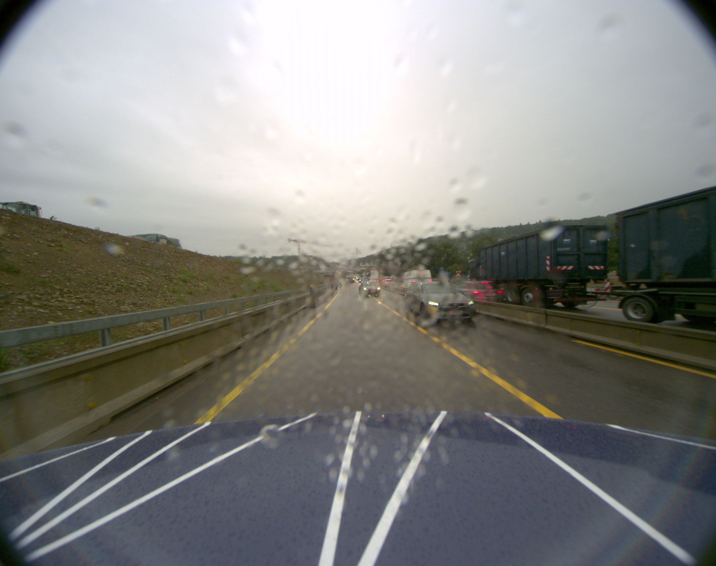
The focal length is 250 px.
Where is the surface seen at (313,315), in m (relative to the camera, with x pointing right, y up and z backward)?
(-2.40, -1.53, -13.14)

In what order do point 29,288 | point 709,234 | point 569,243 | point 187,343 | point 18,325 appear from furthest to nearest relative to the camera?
point 569,243, point 29,288, point 709,234, point 18,325, point 187,343

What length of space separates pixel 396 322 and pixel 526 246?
27.6ft

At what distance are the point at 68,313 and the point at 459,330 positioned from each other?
37.5 ft

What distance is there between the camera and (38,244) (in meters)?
9.80

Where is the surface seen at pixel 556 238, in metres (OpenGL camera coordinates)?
(8.60, 2.07, -10.99)

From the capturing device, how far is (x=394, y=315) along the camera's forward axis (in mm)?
11815

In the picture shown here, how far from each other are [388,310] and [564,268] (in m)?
8.06

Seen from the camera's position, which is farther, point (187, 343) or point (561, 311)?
point (561, 311)

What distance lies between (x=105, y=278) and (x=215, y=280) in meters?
9.09

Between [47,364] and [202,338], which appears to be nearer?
[202,338]

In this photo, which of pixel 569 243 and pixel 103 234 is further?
pixel 103 234

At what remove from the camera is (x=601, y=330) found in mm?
5534

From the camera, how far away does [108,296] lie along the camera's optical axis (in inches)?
364

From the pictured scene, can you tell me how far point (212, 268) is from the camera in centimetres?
2286

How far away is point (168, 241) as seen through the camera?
82.8ft

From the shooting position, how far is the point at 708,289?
6580 millimetres

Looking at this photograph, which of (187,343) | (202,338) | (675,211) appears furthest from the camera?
(675,211)

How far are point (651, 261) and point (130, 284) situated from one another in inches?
756

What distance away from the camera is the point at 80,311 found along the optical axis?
7.49m

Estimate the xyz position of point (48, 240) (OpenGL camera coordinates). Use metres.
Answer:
(-12.96, 1.88, -10.47)

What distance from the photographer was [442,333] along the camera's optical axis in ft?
25.2

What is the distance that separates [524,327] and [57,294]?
14582 millimetres
